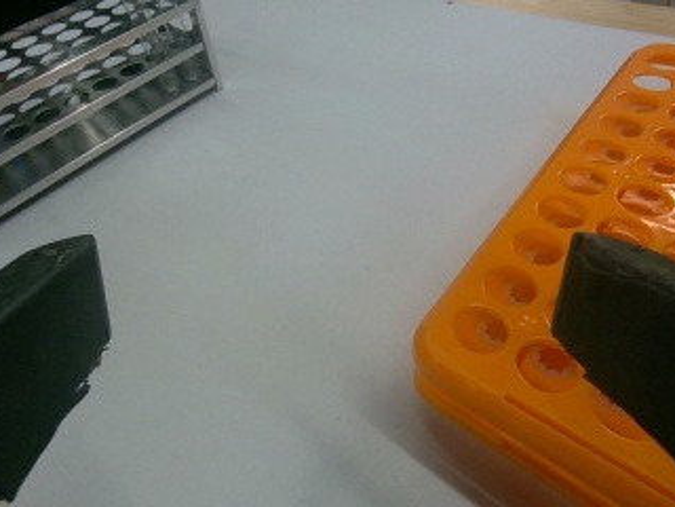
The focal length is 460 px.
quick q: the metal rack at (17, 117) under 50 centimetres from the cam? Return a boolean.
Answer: True
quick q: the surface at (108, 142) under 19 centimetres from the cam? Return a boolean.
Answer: False
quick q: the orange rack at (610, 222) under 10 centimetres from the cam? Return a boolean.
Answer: False
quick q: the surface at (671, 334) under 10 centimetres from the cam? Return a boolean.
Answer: True
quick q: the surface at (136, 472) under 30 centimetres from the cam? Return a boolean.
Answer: True
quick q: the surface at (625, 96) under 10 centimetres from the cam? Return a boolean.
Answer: False
